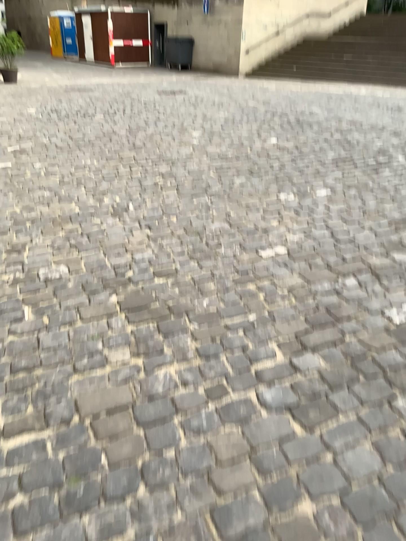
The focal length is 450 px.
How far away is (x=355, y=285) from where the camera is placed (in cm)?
264

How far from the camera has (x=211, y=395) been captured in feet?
6.14

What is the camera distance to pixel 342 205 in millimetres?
3834

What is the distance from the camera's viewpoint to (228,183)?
4.38 m

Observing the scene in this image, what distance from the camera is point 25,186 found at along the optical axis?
4.22 meters

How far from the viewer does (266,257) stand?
2.98 meters

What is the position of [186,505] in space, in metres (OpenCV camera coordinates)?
(-0.06, 0.75, 1.44)

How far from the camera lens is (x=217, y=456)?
1597 millimetres

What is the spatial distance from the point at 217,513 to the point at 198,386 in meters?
0.57

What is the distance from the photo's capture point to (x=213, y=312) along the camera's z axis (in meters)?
2.39

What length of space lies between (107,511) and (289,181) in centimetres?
362

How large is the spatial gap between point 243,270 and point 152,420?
130cm

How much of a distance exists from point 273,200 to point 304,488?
2809 millimetres

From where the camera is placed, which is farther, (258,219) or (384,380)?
(258,219)

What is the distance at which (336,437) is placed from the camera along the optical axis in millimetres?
1672

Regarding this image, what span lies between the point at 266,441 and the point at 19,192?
333 centimetres

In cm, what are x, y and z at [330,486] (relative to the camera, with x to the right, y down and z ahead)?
(42, 72, 149)

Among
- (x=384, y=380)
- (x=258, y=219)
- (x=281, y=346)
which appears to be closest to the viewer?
(x=384, y=380)

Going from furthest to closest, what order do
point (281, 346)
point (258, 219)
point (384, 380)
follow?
point (258, 219), point (281, 346), point (384, 380)

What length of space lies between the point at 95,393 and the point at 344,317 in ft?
4.28

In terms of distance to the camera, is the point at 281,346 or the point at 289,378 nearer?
the point at 289,378

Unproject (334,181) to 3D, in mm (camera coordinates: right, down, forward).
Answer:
(1278, -856, 4434)

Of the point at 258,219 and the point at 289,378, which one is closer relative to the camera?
the point at 289,378
